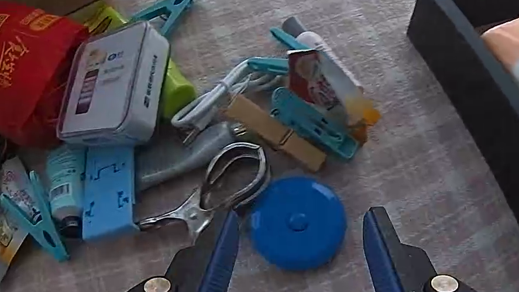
Q1. What does the blue disc measure across (mm)?
A1. 48 mm

Q2. Compute the depth of the blue disc in camera coordinates. Give it in mm.
A2. 176 mm

Q3. Straight-line distance, the blue disc at (x=299, y=217) to the red bag at (x=6, y=72) (mm)?
A3. 198 mm

